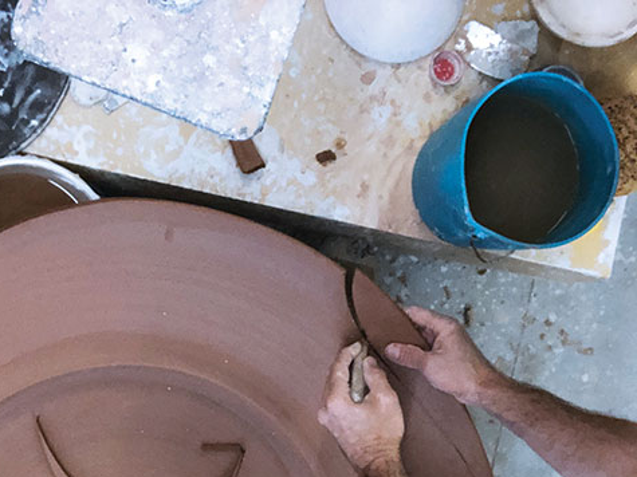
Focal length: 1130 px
**Wider than 0.09 m? I mean the blue plastic bucket. Answer yes or no.**
Yes.

